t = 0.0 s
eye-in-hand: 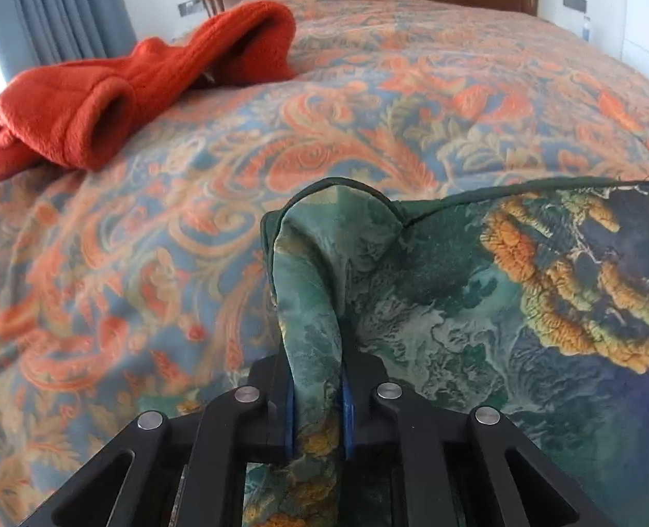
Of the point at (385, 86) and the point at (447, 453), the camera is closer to the point at (447, 453).
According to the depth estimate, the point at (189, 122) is 301 mm from the camera.
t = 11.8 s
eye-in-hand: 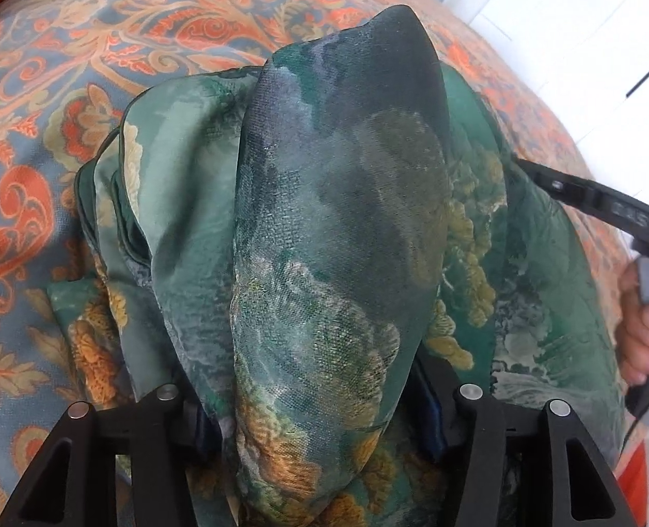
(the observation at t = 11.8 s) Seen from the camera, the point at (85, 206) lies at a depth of 88 mm.
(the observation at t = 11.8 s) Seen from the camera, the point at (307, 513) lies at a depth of 63 mm.
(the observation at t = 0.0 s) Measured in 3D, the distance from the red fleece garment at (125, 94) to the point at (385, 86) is 283 mm.
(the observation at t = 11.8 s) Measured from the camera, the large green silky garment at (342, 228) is 53 mm away.
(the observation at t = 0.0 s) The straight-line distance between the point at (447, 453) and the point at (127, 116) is 403 mm.
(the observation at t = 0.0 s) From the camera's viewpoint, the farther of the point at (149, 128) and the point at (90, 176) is the point at (149, 128).
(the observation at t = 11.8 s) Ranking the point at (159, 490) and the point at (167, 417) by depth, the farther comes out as the point at (167, 417).
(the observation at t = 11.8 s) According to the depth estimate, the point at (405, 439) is 80 mm from the camera.
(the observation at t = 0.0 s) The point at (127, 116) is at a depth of 288 mm.
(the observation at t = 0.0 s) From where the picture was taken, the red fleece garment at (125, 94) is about 268 mm away.
